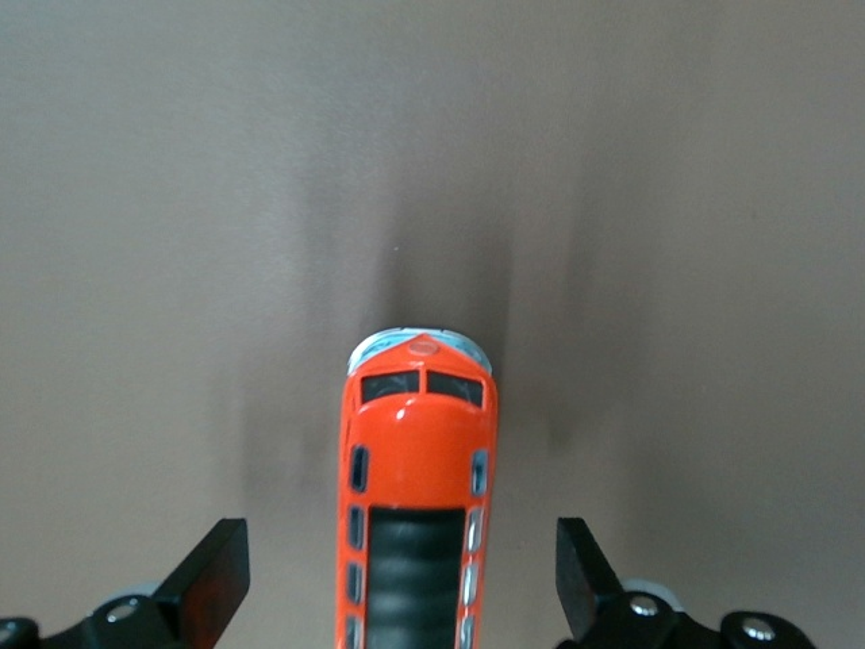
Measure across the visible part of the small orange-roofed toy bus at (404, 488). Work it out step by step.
True span ≈ 4.6 cm
Opposite edges: (338, 487), (490, 490)
Span in the image = √((490 - 338)² + (490 - 487)²) = 152 px
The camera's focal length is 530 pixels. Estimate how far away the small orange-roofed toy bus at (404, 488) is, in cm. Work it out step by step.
Depth = focal length · true span / span in the image = 530 · 4.6 / 152 = 16.0 cm
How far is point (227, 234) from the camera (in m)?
0.185
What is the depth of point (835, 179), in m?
0.194
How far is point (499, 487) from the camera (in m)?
0.208
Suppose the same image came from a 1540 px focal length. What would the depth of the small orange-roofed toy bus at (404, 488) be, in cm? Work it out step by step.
Depth = focal length · true span / span in the image = 1540 · 4.6 / 152 = 46.6 cm
